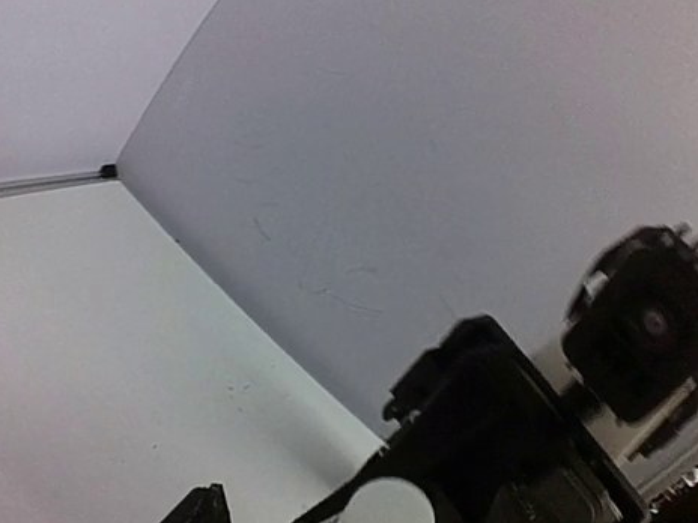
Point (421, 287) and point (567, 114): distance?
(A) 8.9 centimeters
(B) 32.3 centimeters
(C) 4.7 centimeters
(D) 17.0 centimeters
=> B
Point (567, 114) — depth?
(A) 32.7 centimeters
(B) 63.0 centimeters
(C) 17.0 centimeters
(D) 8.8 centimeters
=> B
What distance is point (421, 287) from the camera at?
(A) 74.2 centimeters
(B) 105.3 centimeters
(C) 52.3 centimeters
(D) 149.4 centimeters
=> A
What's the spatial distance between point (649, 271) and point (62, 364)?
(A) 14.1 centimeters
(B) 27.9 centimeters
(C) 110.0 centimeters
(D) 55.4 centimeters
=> D
